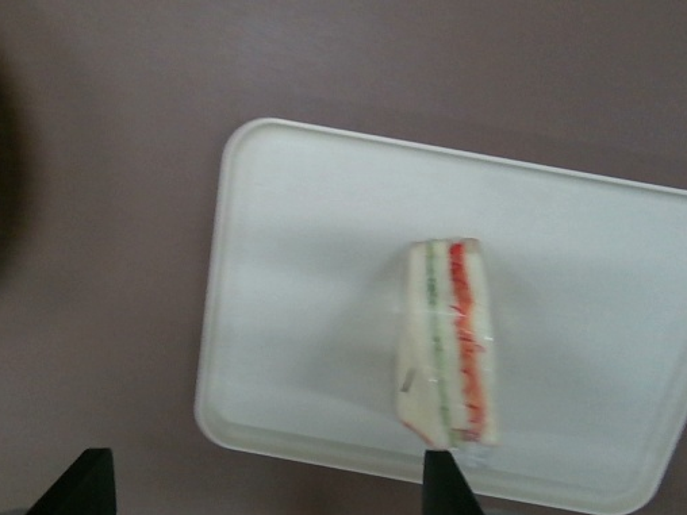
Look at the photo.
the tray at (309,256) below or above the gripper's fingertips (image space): above
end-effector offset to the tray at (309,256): 0.01 m right, 0.04 m up, 0.24 m forward
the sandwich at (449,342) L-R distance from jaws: 0.11 m right
